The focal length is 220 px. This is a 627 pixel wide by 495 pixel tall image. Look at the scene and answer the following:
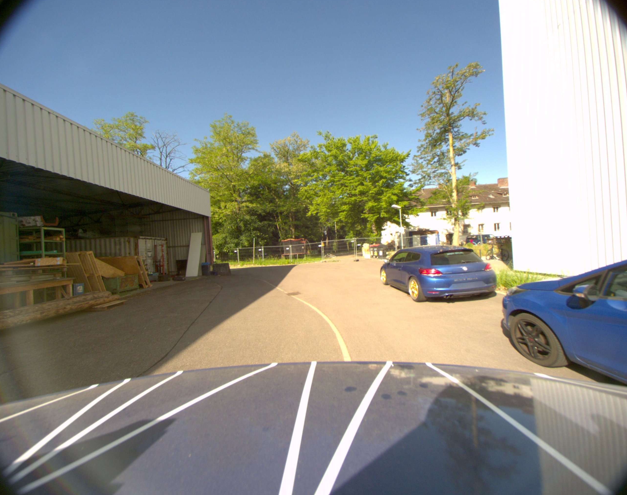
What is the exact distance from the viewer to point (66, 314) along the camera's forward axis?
5.35m

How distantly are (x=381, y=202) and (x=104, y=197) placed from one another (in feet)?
69.8

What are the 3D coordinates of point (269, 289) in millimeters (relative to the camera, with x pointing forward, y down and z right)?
(9845, 1861, -1917)

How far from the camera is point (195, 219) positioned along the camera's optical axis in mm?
15064

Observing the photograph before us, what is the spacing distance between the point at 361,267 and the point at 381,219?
61.8ft

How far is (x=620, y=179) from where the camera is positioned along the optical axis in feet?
16.8

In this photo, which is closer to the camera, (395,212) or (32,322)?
(32,322)

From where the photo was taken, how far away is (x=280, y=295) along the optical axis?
849 centimetres

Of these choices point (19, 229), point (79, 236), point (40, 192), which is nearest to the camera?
point (19, 229)

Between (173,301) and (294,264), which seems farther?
(294,264)

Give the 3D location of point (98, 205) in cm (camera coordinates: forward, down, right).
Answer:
(1430, -266, -1355)

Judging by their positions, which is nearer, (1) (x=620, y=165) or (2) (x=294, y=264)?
(1) (x=620, y=165)

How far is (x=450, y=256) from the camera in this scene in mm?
5110

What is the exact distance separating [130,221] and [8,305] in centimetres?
863

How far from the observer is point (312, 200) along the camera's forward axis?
27640 mm

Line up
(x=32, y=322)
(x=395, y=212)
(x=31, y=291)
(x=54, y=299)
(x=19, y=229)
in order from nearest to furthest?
(x=32, y=322) < (x=31, y=291) < (x=19, y=229) < (x=54, y=299) < (x=395, y=212)

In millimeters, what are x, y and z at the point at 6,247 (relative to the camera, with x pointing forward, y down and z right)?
(6613, -7, -8949)

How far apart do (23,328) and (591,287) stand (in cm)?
880

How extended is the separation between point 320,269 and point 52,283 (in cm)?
1139

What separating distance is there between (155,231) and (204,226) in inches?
137

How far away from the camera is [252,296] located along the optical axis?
27.1ft

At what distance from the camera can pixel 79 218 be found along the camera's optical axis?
1545 cm

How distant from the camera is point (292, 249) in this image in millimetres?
22945
